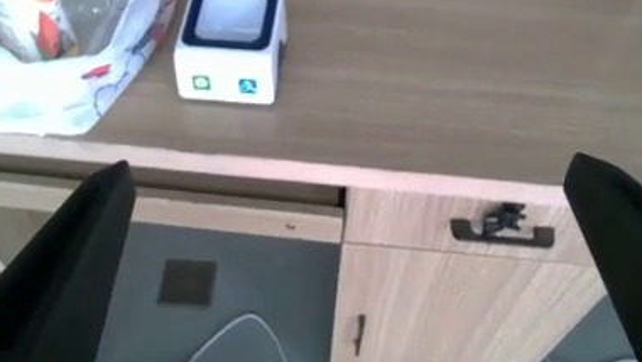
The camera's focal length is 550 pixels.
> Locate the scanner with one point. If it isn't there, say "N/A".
(228, 41)
